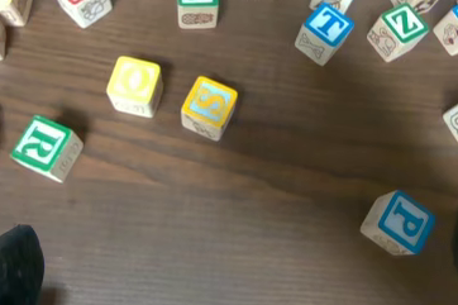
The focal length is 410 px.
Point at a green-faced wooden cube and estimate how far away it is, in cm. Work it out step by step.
Location: (47, 151)
Edge pixels: (23, 135), (75, 161)
Apparent size = sqrt((75 - 23)^2 + (161 - 135)^2) = 58 px
True size: about 3.6 cm
Distance = focal length * true size / apparent size = 410 * 3.6 / 58 = 25.4 cm
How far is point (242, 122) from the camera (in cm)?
30.6
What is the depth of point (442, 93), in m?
0.33
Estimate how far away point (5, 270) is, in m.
0.08
